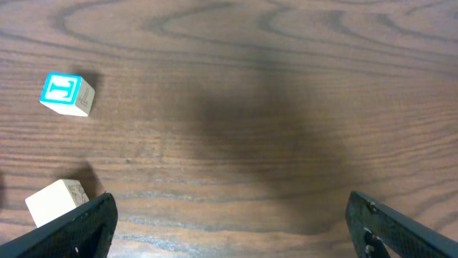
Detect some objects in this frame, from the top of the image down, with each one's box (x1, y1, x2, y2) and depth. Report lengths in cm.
- white cube block: [40, 72, 95, 116], 21.0 cm
- white cube block: [25, 179, 89, 227], 18.7 cm

